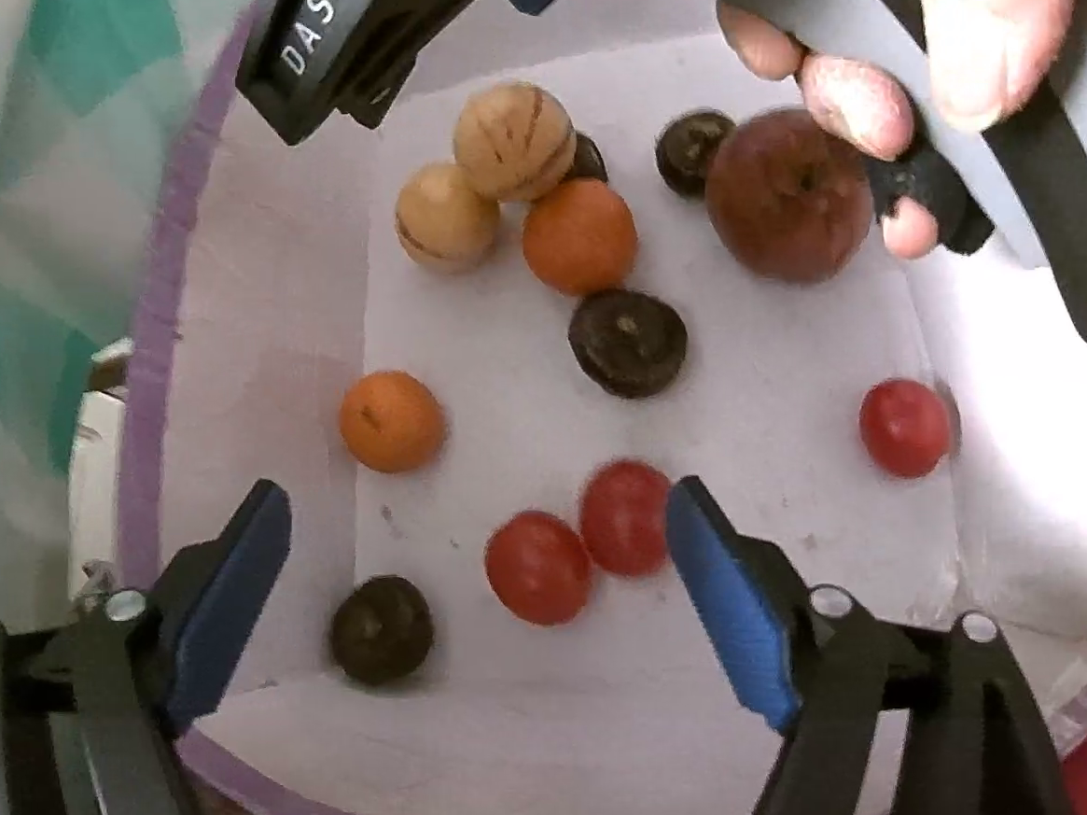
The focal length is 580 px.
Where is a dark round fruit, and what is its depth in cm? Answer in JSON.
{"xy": [383, 628], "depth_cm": 17.7}
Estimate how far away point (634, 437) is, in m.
0.191
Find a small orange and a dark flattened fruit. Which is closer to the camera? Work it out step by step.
Small orange: pixel (390, 421), depth ≈ 20.4 cm
Dark flattened fruit: pixel (628, 330), depth ≈ 18.3 cm
Depths: 18.3 < 20.4
Closer to the camera: dark flattened fruit
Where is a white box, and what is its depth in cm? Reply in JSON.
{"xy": [259, 304], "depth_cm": 19.3}
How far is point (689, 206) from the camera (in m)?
0.214
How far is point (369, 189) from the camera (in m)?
0.273
